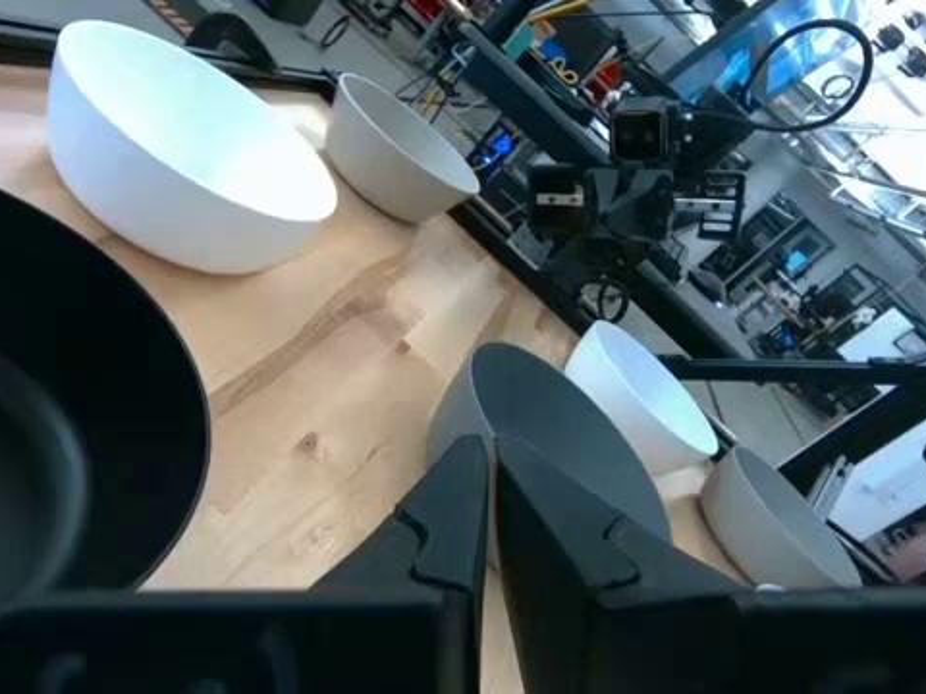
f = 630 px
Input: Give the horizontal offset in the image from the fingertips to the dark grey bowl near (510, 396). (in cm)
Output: 3.4 centimeters right
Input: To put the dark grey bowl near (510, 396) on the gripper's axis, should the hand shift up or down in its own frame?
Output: down
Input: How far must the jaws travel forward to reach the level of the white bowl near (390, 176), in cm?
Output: 44.1 centimeters
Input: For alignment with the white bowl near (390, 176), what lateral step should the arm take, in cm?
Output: 4.6 centimeters left
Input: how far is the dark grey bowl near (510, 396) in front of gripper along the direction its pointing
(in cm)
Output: 23.7 centimeters
